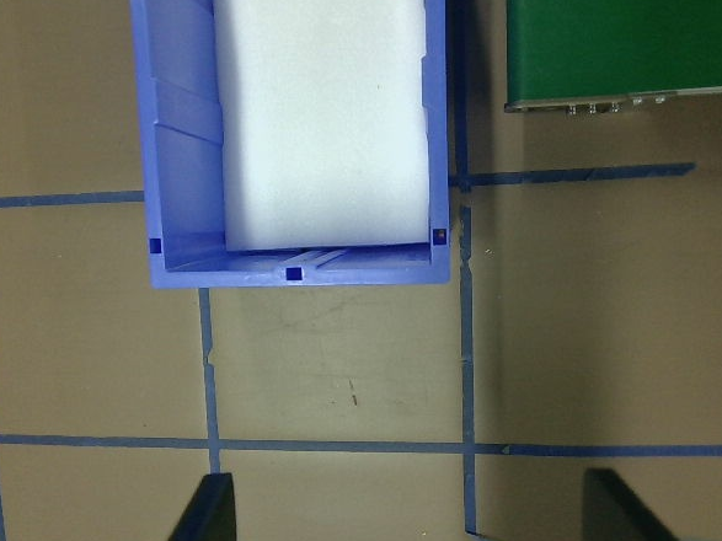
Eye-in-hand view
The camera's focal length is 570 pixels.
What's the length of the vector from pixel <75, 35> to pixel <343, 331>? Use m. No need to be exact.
Roughly 0.36 m.

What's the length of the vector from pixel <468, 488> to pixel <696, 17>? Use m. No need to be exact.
Roughly 0.41 m.

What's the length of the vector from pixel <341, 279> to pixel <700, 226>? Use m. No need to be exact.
Roughly 0.30 m.

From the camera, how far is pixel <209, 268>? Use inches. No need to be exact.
It's roughly 16 in from the lens.

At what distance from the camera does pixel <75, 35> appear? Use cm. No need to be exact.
Roughly 52 cm.

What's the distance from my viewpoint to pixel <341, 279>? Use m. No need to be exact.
Close to 0.37 m.

